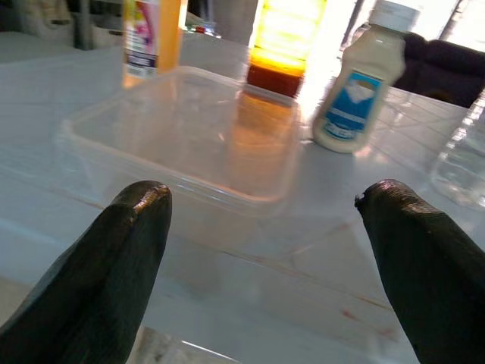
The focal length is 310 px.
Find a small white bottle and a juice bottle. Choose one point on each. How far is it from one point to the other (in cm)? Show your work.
Small white bottle: pixel (373, 62), depth ~ 29.2 cm
Juice bottle: pixel (154, 22), depth ~ 28.3 cm
Offset in the image plane ~ 21.2 cm
Depth offset = 29.2 - 28.3 = 0.9 cm
Distance = sqrt(offset in the image plane**2 + depth offset**2) = sqrt(21.2**2 + 0.9**2) = 21.2 cm
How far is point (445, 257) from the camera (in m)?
0.064
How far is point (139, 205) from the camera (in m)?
0.078
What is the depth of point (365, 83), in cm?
29.6
